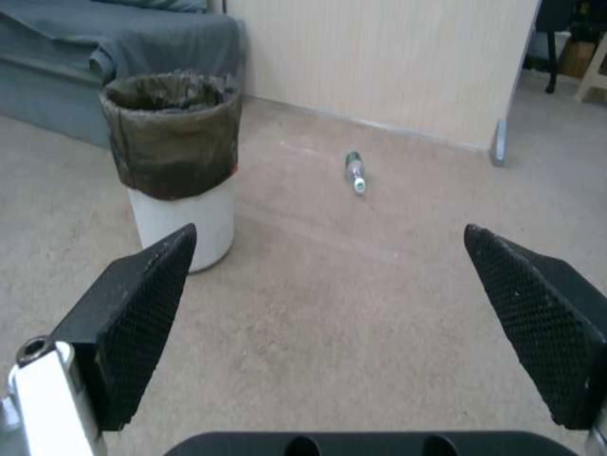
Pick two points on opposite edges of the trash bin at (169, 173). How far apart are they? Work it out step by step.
Real size ≈ 20.6 cm
Endpoints: (119, 178), (236, 167)
Size in pixels = √((236 − 119)² + (178 − 167)²) = 118 px
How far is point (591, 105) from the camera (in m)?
2.208
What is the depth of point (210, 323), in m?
0.522
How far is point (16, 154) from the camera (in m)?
0.951
